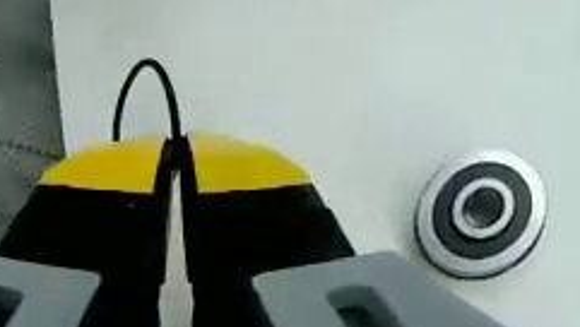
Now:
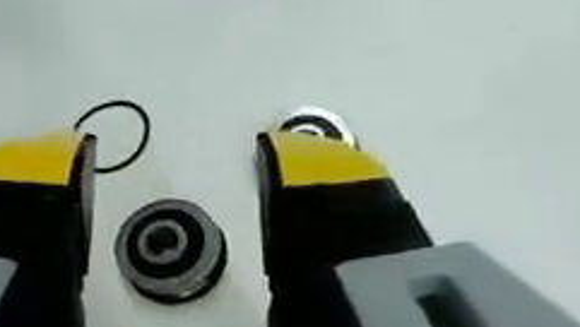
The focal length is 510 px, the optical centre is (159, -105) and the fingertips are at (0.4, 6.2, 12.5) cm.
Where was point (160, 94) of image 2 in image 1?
[274, 67]
